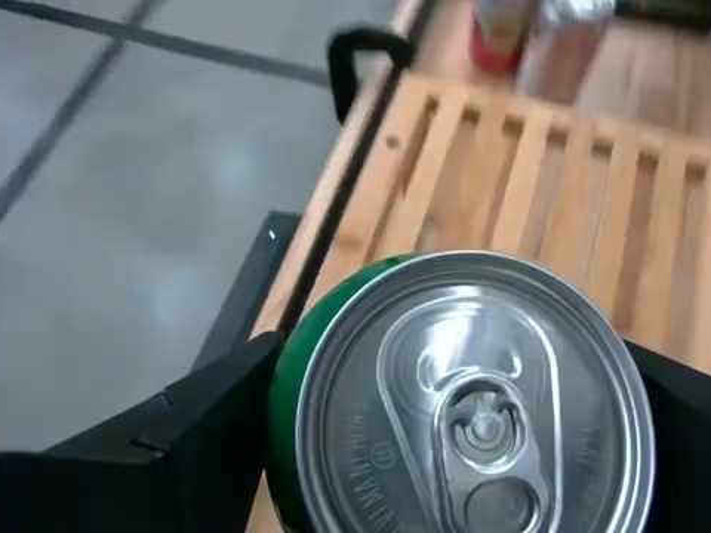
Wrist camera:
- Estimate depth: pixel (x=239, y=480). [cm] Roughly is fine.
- 8 centimetres
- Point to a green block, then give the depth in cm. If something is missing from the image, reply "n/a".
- n/a
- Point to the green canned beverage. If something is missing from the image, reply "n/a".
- (x=459, y=399)
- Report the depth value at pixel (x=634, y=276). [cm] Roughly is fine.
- 25 centimetres
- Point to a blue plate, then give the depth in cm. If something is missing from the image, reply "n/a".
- n/a
